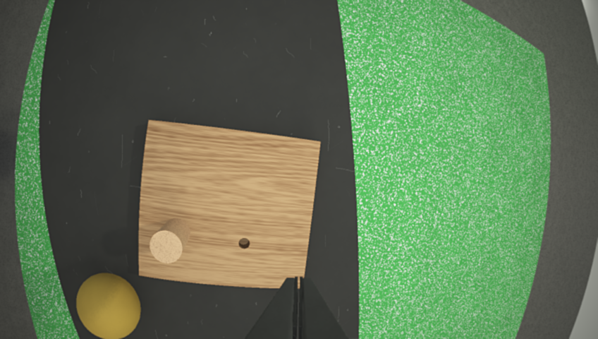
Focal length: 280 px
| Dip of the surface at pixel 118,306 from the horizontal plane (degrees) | 50 |
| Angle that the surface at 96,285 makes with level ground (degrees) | 63 |
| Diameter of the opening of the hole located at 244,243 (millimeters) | 10 |
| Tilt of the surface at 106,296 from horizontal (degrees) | 49 |
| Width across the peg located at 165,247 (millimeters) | 25 |
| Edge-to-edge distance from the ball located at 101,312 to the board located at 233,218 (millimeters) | 13 |
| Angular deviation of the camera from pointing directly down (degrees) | 14 |
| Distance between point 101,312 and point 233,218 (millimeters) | 146 |
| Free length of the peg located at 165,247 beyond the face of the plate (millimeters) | 47 |
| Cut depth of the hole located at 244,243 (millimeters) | 14 |
